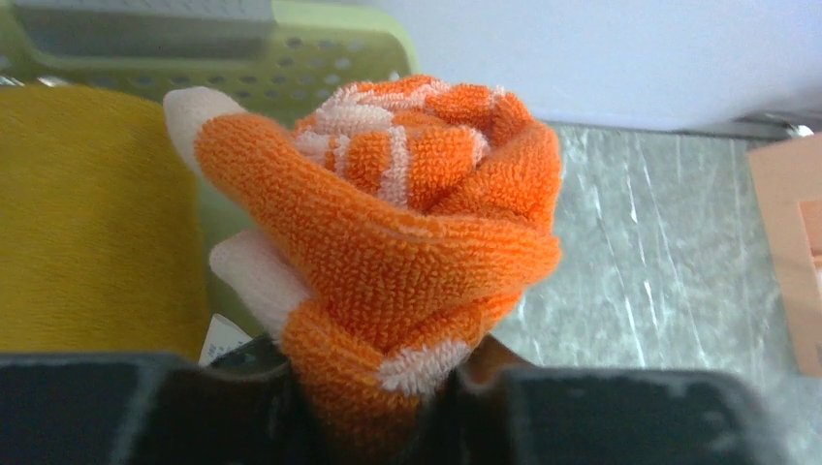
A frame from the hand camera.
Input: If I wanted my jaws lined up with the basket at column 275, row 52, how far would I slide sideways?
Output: 5.4 cm left
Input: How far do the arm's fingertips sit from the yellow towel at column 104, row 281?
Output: approximately 9.2 cm
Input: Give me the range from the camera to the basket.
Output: approximately 18.4 cm
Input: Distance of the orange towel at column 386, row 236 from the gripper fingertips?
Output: approximately 7.8 cm
